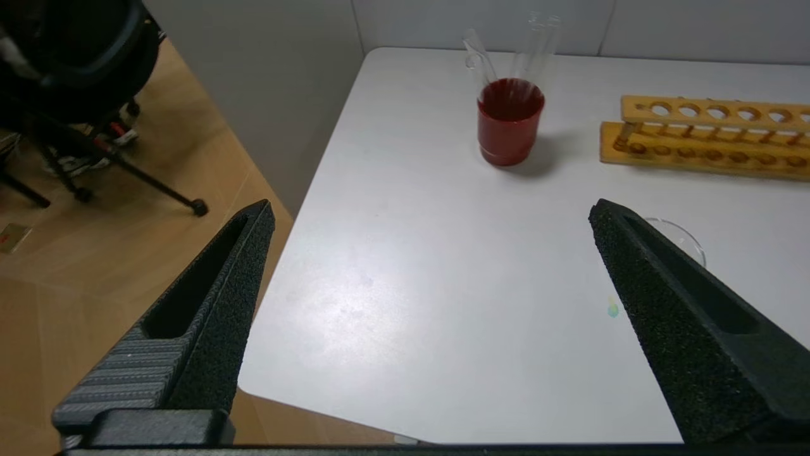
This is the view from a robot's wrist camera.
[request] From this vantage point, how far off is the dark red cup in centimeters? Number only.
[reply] 53.6
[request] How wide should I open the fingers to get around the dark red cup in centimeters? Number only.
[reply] 7.4
